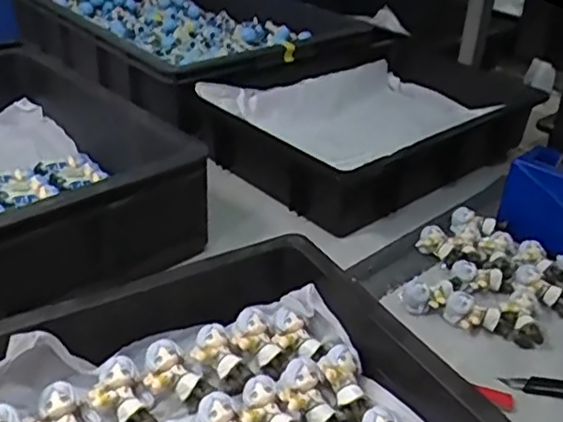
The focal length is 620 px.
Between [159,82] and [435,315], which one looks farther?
[159,82]

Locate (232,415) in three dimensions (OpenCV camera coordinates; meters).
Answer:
(-0.034, 0.143, 0.435)

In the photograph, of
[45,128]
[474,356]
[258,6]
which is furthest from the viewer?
[258,6]

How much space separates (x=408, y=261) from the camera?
2.174ft

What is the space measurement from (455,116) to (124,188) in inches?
18.77

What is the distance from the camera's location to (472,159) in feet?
2.543

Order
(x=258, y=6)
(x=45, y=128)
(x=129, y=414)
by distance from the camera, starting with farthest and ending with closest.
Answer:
1. (x=258, y=6)
2. (x=45, y=128)
3. (x=129, y=414)

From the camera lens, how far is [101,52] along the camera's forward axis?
0.924m

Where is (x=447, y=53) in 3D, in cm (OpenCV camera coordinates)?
(25.9, -24.6, 95.4)

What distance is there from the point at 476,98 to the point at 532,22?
0.139 metres

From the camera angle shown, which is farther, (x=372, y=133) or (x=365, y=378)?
(x=372, y=133)

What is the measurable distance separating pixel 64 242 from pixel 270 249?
182mm

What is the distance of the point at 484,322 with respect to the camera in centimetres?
56.7

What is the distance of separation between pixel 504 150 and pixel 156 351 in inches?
22.11

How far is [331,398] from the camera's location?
0.466 m

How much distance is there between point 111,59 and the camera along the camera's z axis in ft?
3.022

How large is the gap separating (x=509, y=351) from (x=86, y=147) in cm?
56.4

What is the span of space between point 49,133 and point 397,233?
46.6cm

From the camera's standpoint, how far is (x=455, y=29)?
3.168 feet

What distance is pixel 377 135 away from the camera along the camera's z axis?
857 mm

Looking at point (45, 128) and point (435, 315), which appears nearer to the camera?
point (435, 315)

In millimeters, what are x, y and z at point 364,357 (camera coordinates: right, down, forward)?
(65, 114, 479)

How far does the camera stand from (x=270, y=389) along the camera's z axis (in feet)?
1.494
